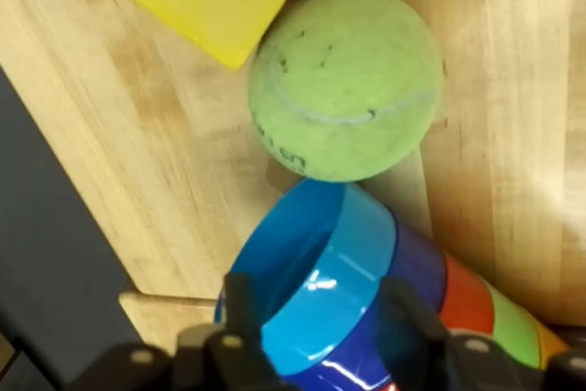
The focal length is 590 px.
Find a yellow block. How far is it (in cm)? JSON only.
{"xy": [217, 0], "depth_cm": 18.1}
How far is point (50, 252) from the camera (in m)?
2.169
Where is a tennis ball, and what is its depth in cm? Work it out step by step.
Position in the image: (347, 67)
Opposite edges: (256, 128), (432, 40)
Apparent span = sqrt((432 - 256)**2 + (128 - 40)**2) = 197 px
Physical span ~ 6.0 cm
Distance = focal length * physical span / apparent span = 590 * 6.0 / 197 = 18.0 cm
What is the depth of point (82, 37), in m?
0.279
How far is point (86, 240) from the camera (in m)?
2.031
